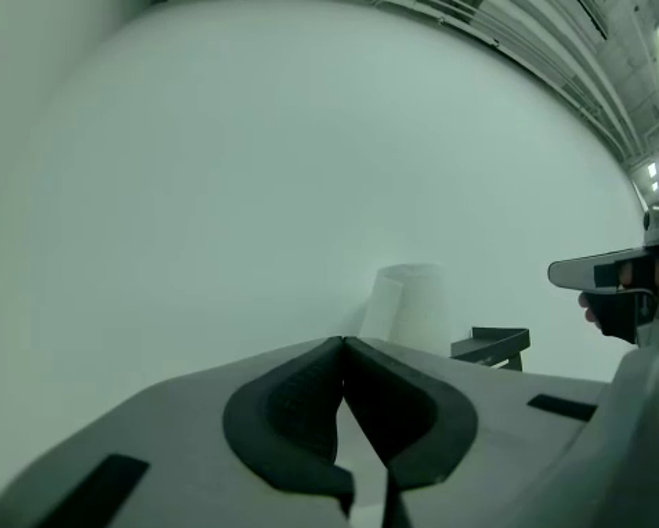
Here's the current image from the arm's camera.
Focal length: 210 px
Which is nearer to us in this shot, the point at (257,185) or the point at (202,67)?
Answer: the point at (257,185)
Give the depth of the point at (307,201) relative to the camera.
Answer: about 0.287 m
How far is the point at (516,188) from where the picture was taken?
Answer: about 0.371 m
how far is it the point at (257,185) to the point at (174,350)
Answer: about 0.247 m
